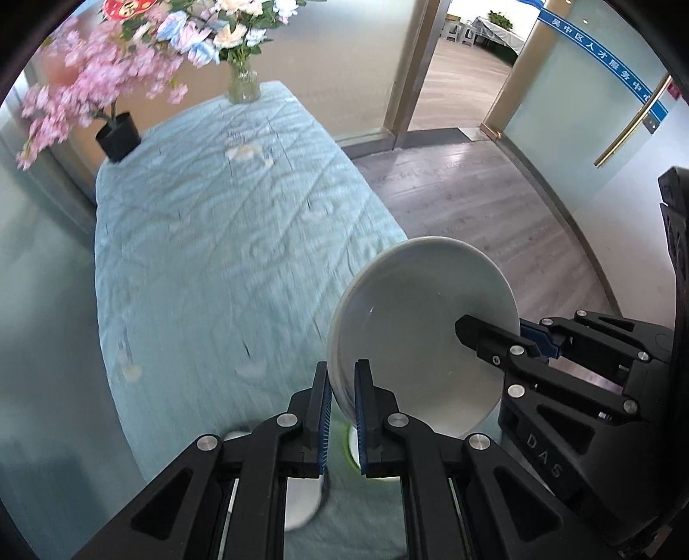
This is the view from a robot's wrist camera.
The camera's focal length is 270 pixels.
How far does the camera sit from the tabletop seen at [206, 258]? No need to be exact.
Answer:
It's about 0.41 metres away.
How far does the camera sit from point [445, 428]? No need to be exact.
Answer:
It's about 0.13 metres away.
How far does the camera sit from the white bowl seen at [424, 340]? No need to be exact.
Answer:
It's about 0.15 metres away.
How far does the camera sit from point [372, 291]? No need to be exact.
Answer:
It's about 0.13 metres away.
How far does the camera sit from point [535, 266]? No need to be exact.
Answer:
It's about 1.10 metres away.
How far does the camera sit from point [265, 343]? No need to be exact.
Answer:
It's about 0.37 metres away.
